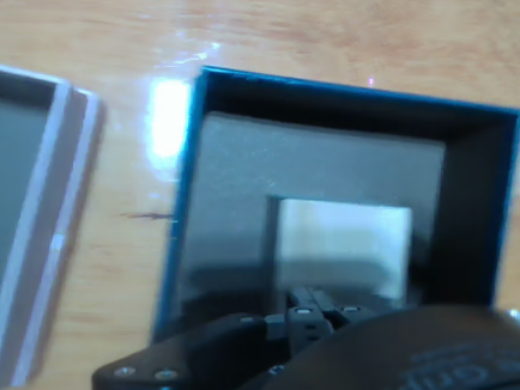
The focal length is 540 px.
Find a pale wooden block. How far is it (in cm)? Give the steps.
Pixel: (344, 241)
Opposite edges: (277, 242), (408, 254)
Apparent size = √((408 - 277)² + (254 - 242)²) = 132 px
Real size ≈ 5.9 cm
Distance from the camera = focal length × real size / apparent size = 540 × 5.9 / 132 = 24.1 cm
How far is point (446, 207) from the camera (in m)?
0.297
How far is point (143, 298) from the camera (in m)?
0.309
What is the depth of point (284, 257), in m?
0.243
